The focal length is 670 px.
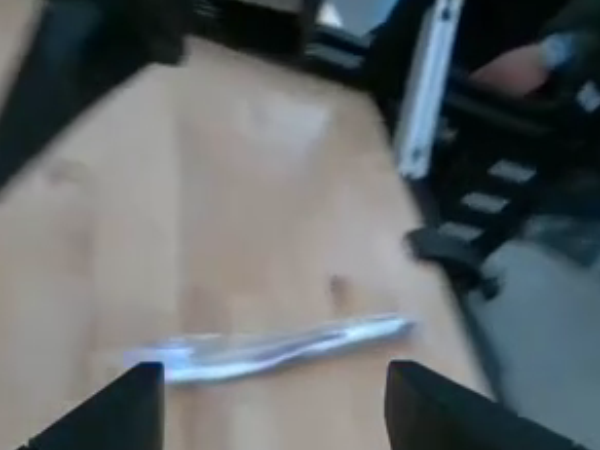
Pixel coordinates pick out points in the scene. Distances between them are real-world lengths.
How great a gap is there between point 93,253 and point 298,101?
10.53 inches

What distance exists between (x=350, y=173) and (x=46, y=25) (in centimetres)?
35.0

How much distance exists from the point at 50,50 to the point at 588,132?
627 millimetres

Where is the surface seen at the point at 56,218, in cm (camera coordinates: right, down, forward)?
(-12.6, -0.3, 33.3)

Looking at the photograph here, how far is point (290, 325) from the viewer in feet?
1.17

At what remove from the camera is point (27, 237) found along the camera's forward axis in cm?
31.4

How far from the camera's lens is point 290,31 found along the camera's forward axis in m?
0.21

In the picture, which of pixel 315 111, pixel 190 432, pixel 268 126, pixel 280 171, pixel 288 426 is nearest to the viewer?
pixel 190 432

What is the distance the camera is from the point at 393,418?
0.10m

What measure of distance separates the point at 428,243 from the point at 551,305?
172.8 centimetres

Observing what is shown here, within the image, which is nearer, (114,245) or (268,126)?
(114,245)

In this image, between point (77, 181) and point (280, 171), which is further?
point (280, 171)

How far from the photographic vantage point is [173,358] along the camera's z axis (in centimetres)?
29.4

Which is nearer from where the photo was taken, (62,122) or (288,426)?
(62,122)

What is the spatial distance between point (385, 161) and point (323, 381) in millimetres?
245

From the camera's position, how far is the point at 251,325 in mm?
343

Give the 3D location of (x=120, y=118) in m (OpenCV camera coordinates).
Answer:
(-0.116, -0.069, 0.422)

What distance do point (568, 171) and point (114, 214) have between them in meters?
0.51

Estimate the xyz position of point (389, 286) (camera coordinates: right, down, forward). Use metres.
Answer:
(0.054, 0.039, 0.422)

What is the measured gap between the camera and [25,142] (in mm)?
169

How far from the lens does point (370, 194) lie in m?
0.49

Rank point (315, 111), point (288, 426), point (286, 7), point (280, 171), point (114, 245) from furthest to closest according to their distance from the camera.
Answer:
point (315, 111) → point (280, 171) → point (114, 245) → point (288, 426) → point (286, 7)

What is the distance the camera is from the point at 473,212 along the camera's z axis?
0.72 meters
